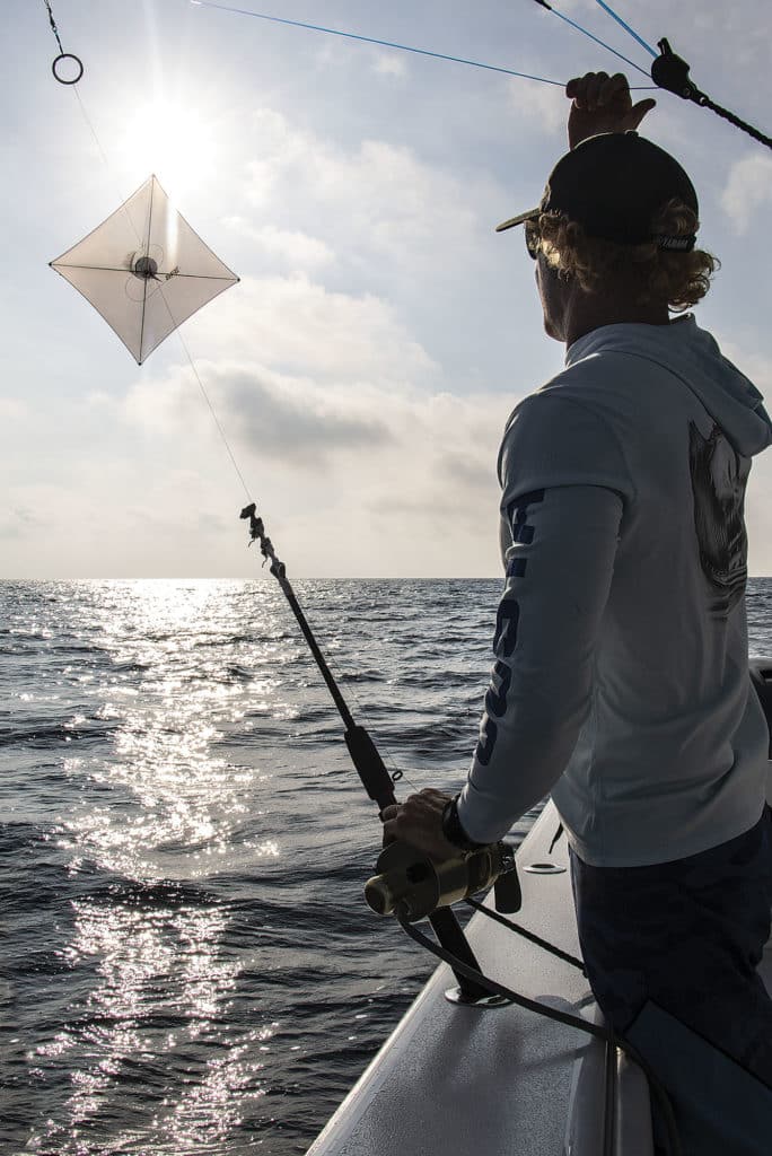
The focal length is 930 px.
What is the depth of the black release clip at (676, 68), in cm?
339.4
